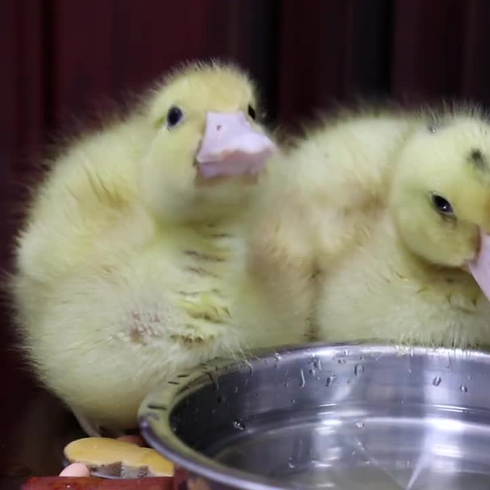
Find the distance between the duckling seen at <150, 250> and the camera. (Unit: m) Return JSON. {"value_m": 0.455}
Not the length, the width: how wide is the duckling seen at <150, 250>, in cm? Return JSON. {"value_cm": 8.9}
